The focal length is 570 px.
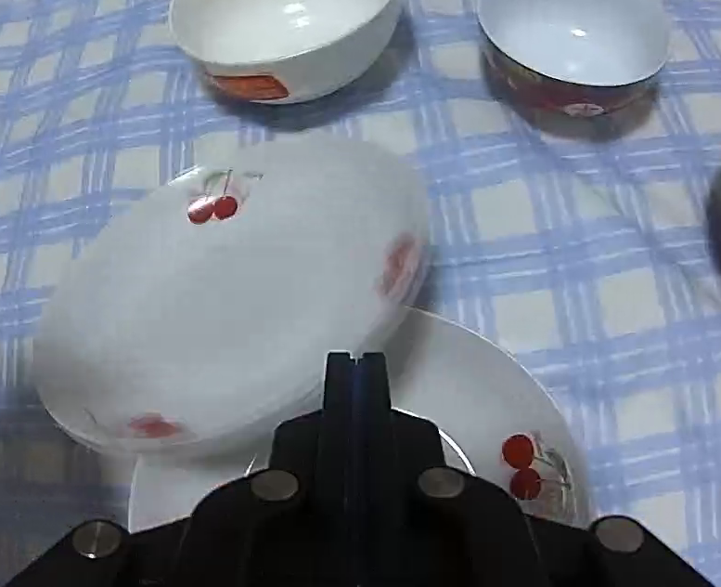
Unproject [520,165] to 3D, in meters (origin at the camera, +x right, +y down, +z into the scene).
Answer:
(0.081, -0.063, 0.276)

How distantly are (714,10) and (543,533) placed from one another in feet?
1.331

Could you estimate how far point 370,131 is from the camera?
30.4cm

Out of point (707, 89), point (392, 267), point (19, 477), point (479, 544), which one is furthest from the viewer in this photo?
point (707, 89)

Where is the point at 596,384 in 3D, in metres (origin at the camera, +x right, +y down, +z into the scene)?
(0.107, 0.043, 0.243)

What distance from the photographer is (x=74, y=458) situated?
0.838ft

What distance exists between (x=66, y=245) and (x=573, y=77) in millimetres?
319

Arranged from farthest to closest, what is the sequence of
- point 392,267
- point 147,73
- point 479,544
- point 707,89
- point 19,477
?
point 147,73, point 707,89, point 19,477, point 392,267, point 479,544

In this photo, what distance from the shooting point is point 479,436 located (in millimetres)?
234

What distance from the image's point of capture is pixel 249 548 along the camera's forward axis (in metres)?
0.068

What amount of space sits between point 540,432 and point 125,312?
0.183m

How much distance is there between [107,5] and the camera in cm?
37.6

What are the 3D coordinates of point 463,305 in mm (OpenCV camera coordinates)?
(48, 6, 263)

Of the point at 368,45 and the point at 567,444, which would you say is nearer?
the point at 567,444

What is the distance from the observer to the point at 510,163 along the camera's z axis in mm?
277

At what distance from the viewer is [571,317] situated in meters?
0.253

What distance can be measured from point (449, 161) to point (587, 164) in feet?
0.252

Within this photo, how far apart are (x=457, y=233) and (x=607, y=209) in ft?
0.250

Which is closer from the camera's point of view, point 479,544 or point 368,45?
point 479,544

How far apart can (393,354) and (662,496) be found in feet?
0.470

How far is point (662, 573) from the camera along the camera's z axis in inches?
2.30

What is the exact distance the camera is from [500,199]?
27.7 cm

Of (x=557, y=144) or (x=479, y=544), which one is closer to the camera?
(x=479, y=544)
